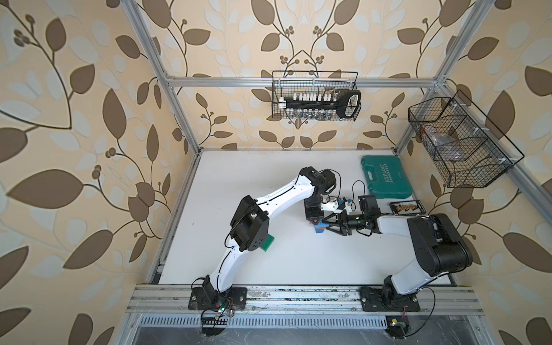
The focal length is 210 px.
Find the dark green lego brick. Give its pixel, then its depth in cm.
(269, 239), 88.2 cm
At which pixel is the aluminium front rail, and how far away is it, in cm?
(141, 300), 76.5 cm
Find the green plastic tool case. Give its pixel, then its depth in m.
(386, 177), 1.036 m
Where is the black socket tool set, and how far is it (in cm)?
(341, 104), 84.8 cm
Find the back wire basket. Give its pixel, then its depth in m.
(285, 84), 0.926 m
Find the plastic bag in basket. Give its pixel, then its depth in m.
(446, 147), 0.710 m
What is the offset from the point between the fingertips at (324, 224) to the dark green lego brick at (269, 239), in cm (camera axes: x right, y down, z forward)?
-22.8, 6.4, 0.3
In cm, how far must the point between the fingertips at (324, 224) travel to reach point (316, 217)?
14.8
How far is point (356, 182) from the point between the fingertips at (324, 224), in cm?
21.7
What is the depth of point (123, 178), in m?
0.725
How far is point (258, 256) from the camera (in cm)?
88.6
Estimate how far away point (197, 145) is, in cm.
124.6
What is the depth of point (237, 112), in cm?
106.9
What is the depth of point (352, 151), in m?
1.228
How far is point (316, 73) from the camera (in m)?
0.919
